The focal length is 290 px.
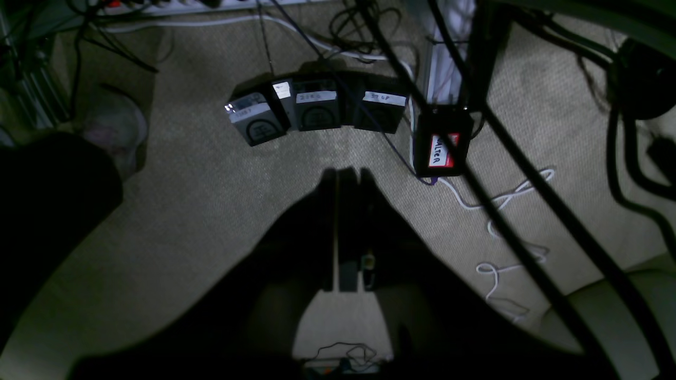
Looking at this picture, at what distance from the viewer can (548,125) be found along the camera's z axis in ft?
1.40

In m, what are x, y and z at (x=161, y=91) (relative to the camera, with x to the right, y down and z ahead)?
(-0.269, -0.151, 0.422)

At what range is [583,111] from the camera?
0.41m

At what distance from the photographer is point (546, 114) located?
418 millimetres

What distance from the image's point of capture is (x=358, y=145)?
0.46m

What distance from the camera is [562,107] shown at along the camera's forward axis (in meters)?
0.41

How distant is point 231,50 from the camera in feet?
1.27

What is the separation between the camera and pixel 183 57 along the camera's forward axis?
0.40m

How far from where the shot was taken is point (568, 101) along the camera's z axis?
0.41 metres

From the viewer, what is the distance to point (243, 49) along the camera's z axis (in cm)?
38.8
